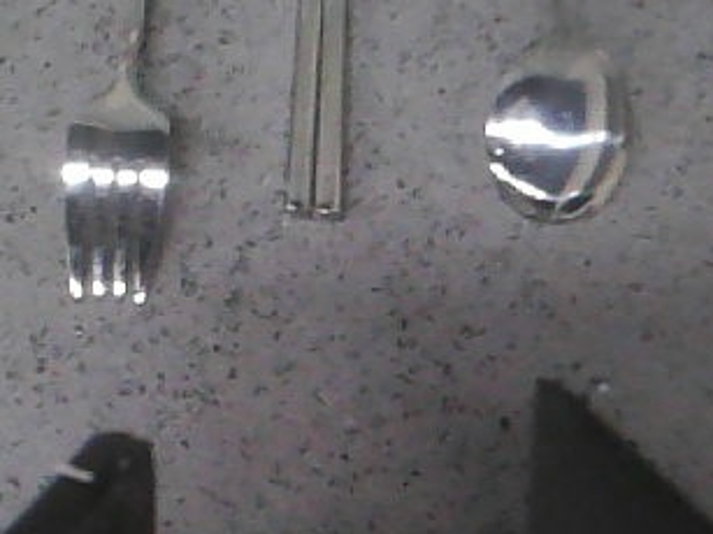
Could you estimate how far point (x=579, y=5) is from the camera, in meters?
Looks like 0.30 m.
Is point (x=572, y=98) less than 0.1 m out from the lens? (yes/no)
no
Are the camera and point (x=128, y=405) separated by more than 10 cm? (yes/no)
yes
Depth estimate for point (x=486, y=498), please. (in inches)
11 in.
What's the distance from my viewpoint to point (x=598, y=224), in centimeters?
29 cm from the camera.
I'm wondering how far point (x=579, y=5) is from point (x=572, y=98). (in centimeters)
The distance is about 3 cm.
